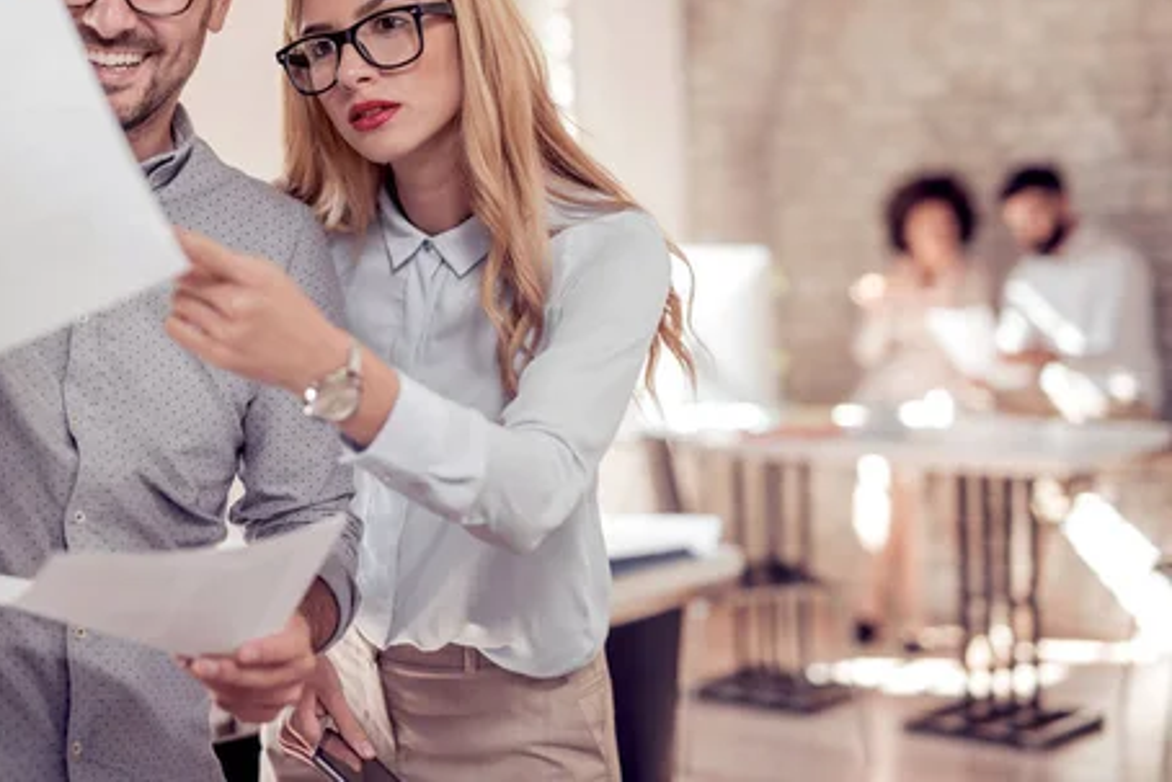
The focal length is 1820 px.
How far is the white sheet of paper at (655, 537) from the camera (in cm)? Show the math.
Endpoints: (603, 536), (722, 536)
Real span ≈ 20.9 cm
Span in pixels = 722 - 603 = 119 px
Depth = focal length * real span / span in pixels = 1820 * 20.9 / 119 = 319.6 cm
